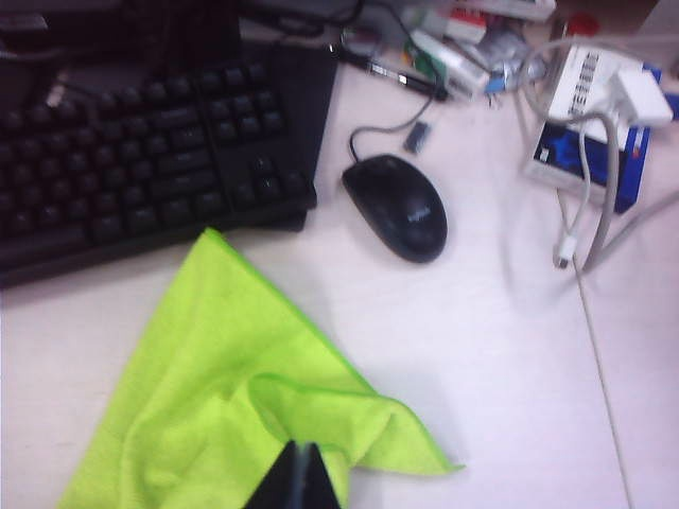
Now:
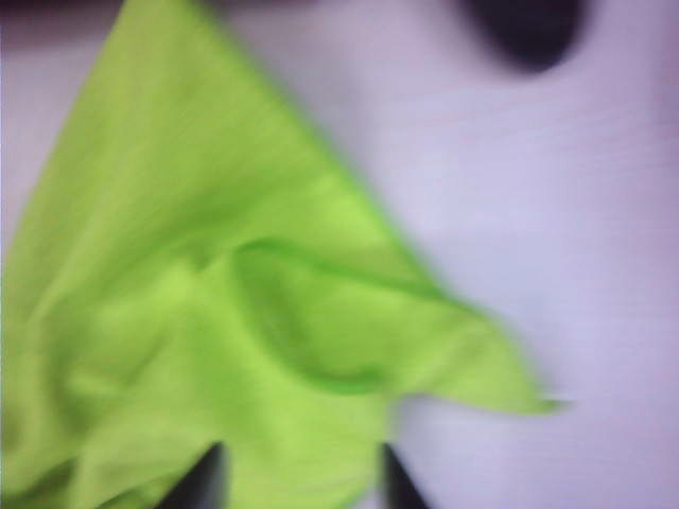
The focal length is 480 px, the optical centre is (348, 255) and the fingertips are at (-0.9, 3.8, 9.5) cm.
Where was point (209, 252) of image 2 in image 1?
[234, 387]
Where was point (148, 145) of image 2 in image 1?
[202, 324]
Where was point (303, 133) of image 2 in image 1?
[290, 308]
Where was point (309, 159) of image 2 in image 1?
[293, 323]
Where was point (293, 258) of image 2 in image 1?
[286, 382]
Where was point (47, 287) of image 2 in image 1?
[135, 417]
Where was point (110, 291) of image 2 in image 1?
[174, 416]
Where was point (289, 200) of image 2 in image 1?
[282, 349]
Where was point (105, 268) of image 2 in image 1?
[173, 400]
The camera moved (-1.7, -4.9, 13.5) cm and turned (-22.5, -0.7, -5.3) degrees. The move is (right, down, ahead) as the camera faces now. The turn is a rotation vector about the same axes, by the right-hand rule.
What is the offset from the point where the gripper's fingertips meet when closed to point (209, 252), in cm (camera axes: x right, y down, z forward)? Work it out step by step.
Match in image 1: (234, 387)
Lens distortion: small
Without the rotation = (234, 387) rotated by (22.5, 0.7, 5.3) degrees = (240, 185)
Parallax in y = 185 - 252 = -67 px
Pixels from centre = 185 - 255 = -70 px
Depth = (focal length * move down - pixels from centre * move ahead) / parallax = (480 * (-4.9) - (-70) * 13.5) / (-67) = (-2352 - (-945)) / (-67) = -1407 / (-67) = 21.0 cm
Right of the camera = (x - centre x) * depth / focal length = (209 - 348) * 21.0 / 480 = -6.1 cm
Down from the camera = (y - centre y) * depth / focal length = (252 - 255) * 21.0 / 480 = -0.1 cm
From the fingertips = (right, down, depth) - fingertips = (-6.1, -0.1, 21.0) - (-0.9, 3.8, 9.5) = (-5.2, -3.9, 11.5) cm
Between the fingers? no
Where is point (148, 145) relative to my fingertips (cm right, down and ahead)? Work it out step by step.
Match in image 1: (202, 324)
Lens distortion: small
Without the rotation = (202, 324) rotated by (22.5, 0.7, 5.3) degrees = (208, 119)
Parallax in x = 208 - 148 = 60 px
Pixels from centre = 208 - 348 = -140 px
Depth = (focal length * move right - pixels from centre * move ahead) / parallax = (480 * (-1.7) - (-140) * 13.5) / 60 = (-816 - (-1890)) / 60 = 1074 / 60 = 17.9 cm
Right of the camera = (x - centre x) * depth / focal length = (148 - 348) * 17.9 / 480 = -7.5 cm
Down from the camera = (y - centre y) * depth / focal length = (145 - 255) * 17.9 / 480 = -4.1 cm
From the fingertips = (right, down, depth) - fingertips = (-7.5, -4.1, 17.9) - (-0.9, 3.8, 9.5) = (-6.6, -7.9, 8.4) cm
Between the fingers? no
